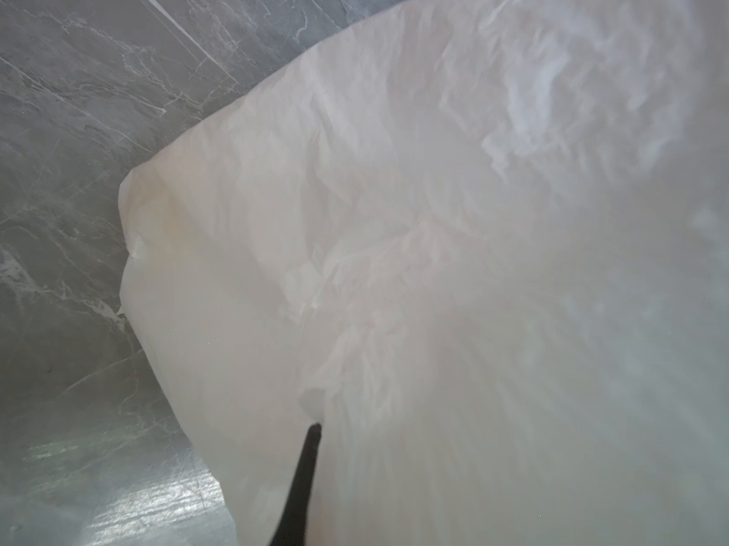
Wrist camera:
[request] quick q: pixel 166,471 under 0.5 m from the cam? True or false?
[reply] true
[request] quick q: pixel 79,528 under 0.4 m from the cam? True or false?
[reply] true
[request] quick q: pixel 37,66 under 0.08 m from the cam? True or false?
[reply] false
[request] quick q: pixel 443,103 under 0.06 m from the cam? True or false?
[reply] false
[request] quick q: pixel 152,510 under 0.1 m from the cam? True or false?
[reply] false
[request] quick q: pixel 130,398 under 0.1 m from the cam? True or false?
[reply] false
